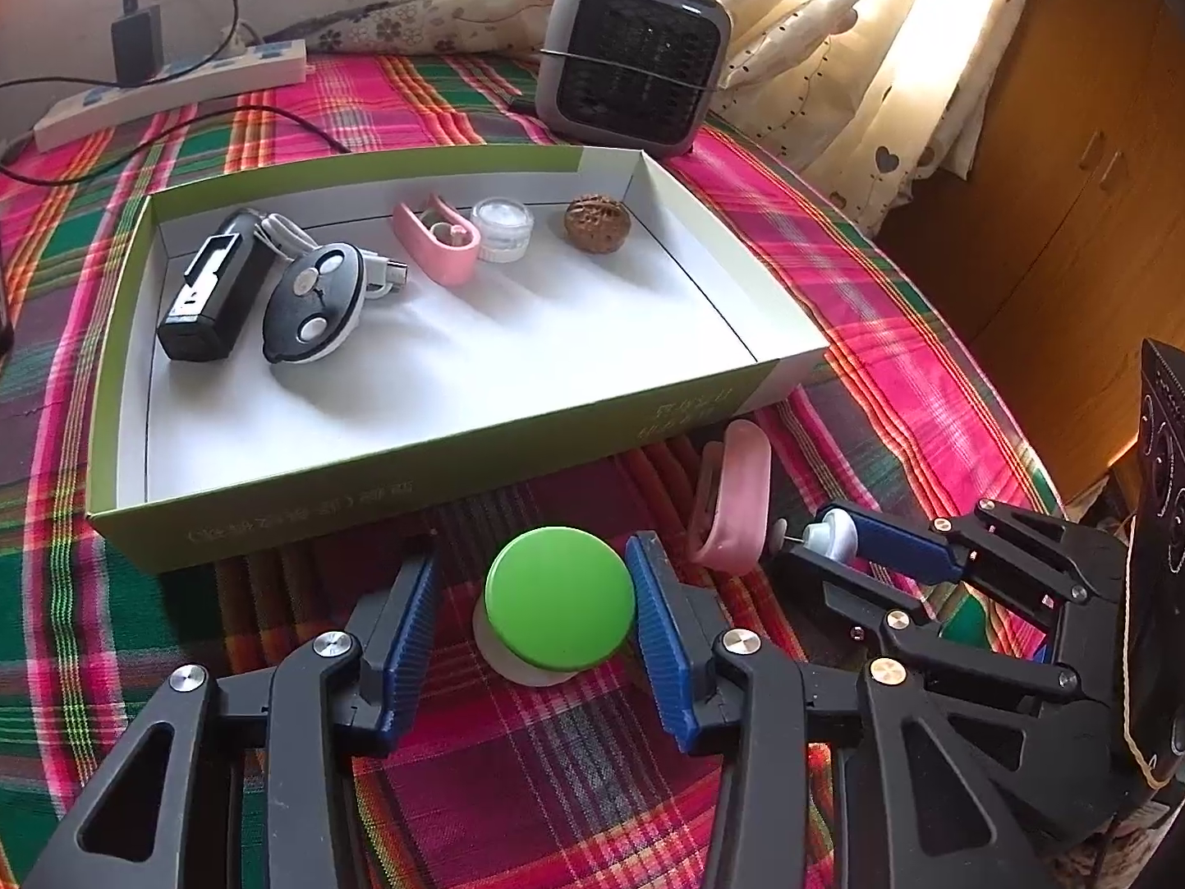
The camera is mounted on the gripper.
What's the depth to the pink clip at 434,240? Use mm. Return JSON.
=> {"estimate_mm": 181}
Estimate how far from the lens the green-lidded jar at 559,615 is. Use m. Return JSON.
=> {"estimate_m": 0.102}
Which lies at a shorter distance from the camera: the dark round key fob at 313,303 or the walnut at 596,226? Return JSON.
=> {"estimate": "dark round key fob"}
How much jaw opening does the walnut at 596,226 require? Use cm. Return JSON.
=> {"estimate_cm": 3.1}
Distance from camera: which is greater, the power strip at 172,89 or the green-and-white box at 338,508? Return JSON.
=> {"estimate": "power strip"}
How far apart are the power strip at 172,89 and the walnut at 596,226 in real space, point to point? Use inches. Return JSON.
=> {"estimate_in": 14.2}
